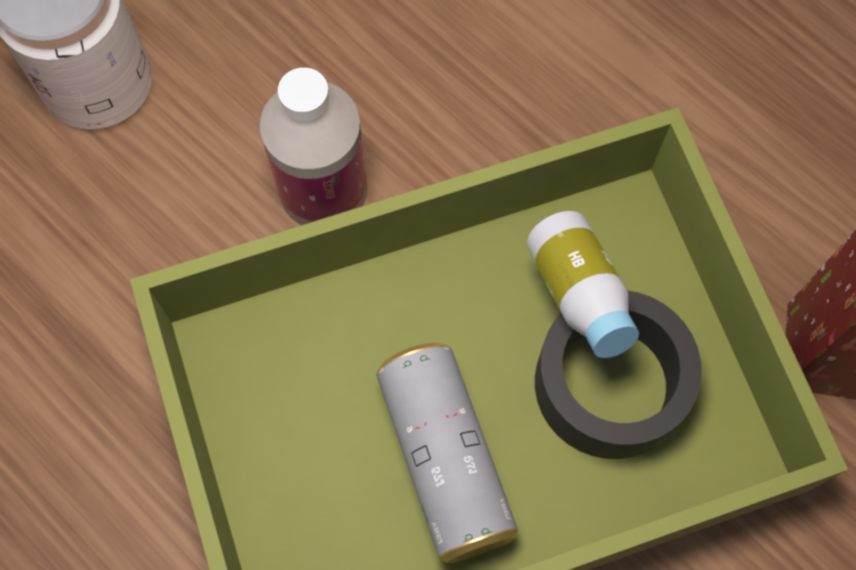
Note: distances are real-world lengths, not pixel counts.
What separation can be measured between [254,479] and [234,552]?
0.05 meters

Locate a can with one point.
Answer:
[446,452]

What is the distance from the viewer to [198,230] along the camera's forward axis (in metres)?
0.83

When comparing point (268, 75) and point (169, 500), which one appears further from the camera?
point (268, 75)

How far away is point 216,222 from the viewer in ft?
2.74

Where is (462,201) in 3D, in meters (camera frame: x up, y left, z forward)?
(0.056, -0.023, 0.782)

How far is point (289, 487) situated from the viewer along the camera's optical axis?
769 millimetres

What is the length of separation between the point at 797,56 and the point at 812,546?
1.205ft

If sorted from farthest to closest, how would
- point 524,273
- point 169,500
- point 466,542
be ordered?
1. point 524,273
2. point 169,500
3. point 466,542

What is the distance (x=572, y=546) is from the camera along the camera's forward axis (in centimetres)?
75.6

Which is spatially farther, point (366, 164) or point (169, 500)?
point (366, 164)

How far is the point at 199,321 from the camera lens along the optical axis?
80.7 cm

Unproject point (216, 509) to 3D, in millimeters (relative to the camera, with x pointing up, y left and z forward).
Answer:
(-139, 131, 719)

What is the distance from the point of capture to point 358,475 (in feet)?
2.53

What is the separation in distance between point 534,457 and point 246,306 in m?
0.23

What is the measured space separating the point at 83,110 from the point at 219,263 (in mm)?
178

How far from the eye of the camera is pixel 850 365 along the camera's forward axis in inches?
28.62

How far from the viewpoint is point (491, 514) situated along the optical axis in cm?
71.3
